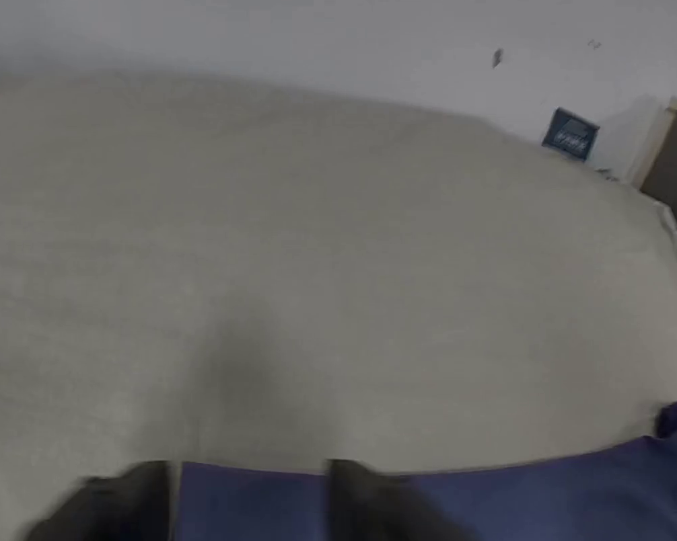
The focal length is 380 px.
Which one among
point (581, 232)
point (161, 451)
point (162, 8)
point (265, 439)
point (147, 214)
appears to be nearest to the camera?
point (161, 451)

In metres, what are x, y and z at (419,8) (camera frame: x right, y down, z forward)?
(0.212, -0.582, 0.730)

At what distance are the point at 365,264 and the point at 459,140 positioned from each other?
1.595 ft

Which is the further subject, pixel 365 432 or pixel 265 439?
pixel 365 432

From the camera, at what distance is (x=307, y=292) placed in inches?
11.49

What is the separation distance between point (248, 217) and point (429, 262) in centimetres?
17.6

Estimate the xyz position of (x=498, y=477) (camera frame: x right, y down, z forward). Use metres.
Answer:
(0.114, 0.133, 0.220)

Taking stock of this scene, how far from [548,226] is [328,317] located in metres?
0.408

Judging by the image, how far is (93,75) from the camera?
638mm

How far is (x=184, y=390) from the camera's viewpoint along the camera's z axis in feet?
0.673

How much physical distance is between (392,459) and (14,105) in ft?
2.551

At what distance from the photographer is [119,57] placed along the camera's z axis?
711 millimetres

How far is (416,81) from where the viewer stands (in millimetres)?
844

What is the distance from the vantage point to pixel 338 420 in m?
0.221

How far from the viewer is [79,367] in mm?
192

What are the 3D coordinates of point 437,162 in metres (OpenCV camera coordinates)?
(0.156, -0.166, 0.572)

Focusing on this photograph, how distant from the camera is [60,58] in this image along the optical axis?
67.4 cm

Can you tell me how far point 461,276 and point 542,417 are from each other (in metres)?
0.150

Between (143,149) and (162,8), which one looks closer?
(143,149)

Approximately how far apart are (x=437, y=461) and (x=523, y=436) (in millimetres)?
81

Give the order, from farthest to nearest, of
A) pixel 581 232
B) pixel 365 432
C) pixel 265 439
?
1. pixel 581 232
2. pixel 365 432
3. pixel 265 439

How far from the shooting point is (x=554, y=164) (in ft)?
2.599

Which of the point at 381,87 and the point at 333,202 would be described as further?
the point at 381,87
